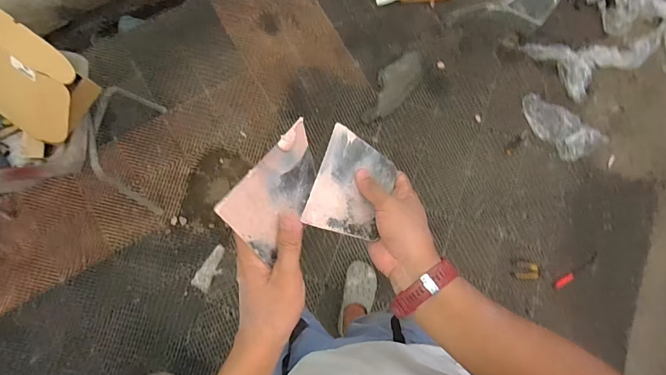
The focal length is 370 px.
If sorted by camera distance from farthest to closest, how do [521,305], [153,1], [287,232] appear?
1. [153,1]
2. [521,305]
3. [287,232]

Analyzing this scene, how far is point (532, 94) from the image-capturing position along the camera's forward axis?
1.565m

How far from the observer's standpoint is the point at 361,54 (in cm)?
161.9

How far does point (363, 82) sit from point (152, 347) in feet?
4.358

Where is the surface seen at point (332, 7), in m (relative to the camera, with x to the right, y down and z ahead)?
(0.002, -0.792, 1.649)

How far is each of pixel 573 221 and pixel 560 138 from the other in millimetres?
359

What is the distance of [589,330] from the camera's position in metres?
1.417

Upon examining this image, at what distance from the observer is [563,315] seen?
1418 millimetres

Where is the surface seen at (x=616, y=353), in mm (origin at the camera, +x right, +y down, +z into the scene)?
(1107, 645, 1400)

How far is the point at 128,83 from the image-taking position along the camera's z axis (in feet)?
5.193

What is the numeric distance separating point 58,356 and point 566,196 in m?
2.054

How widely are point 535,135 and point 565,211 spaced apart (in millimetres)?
337

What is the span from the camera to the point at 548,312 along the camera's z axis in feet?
4.668

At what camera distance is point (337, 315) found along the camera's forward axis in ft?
4.677

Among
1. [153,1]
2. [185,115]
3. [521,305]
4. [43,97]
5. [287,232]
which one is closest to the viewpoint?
[287,232]

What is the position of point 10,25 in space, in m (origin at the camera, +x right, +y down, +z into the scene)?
(-0.761, -0.385, 0.931)

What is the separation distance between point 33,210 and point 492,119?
1853 millimetres

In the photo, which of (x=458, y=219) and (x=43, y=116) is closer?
(x=43, y=116)

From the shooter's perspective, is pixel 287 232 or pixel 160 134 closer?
pixel 287 232

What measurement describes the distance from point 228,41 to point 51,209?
37.91 inches

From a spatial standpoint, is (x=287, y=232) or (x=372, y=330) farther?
(x=372, y=330)

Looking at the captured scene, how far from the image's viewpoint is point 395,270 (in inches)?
16.06

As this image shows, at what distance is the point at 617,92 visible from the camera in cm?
160.4
